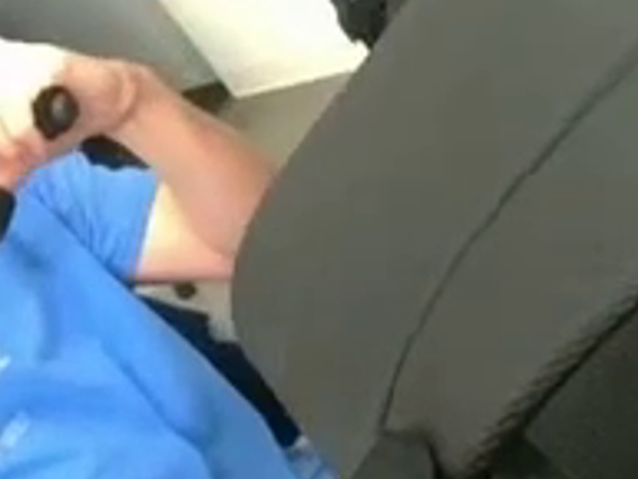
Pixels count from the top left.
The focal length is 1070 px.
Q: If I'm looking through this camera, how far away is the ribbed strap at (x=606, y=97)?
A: The camera is 4.2 inches from the ribbed strap at (x=606, y=97).
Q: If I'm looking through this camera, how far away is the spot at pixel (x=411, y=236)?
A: The camera is 4.8 inches from the spot at pixel (x=411, y=236).
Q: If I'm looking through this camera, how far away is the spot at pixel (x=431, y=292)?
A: The camera is 4.4 inches from the spot at pixel (x=431, y=292).
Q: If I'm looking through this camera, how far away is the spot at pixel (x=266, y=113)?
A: The camera is 176.5 inches from the spot at pixel (x=266, y=113).
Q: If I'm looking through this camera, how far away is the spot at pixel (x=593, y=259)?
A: The camera is 3.8 inches from the spot at pixel (x=593, y=259).
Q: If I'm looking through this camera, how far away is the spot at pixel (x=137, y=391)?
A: The camera is 41.5 inches from the spot at pixel (x=137, y=391).
